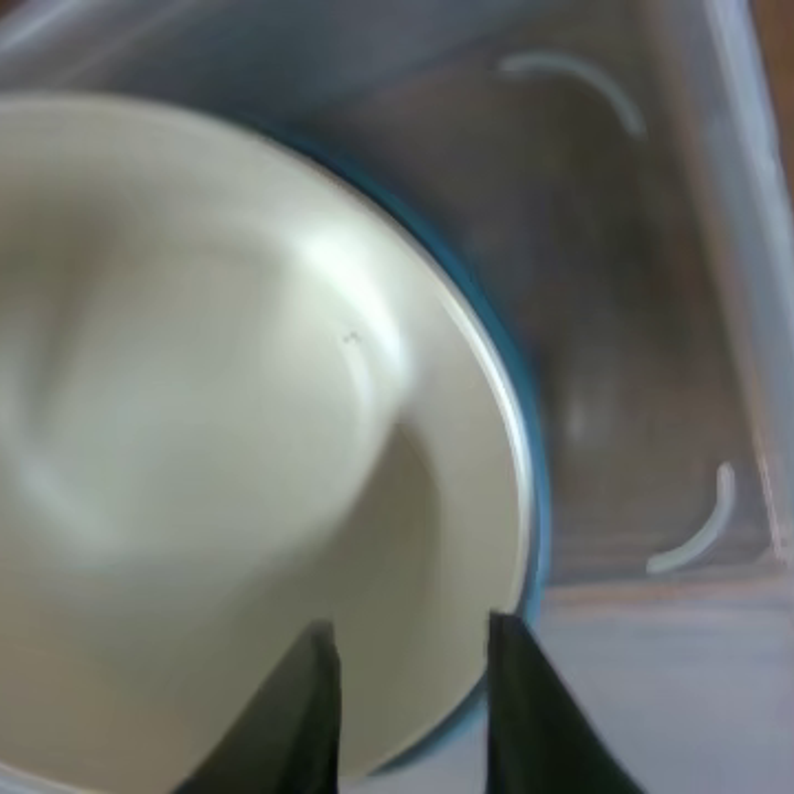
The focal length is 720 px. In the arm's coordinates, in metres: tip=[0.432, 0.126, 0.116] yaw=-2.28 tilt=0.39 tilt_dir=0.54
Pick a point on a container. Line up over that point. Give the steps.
Container: at (554, 122)
Spot straight below the gripper: (552, 392)
Offset right in the picture ≈ -0.005 m
Offset up in the picture ≈ 0.073 m
Picture right, in the arm's axes = (cos(yaw), sin(yaw)) = (cos(-2.28), sin(-2.28)) = (-0.651, -0.759)
Picture up, in the arm's axes = (-sin(yaw), cos(yaw)) = (0.759, -0.651)
Move = offset right * picture right + offset up * picture up = -0.005 * (-0.651, -0.759) + 0.073 * (0.759, -0.651) = (0.059, -0.044) m
Target = tip + move = (0.432, 0.126) + (0.059, -0.044) = (0.491, 0.082) m
Length of the move = sqrt(0.059^2 + (-0.044)^2) = 0.074 m
Lined up already (within 0.02 m)? 0.074 >= 0.02, so no
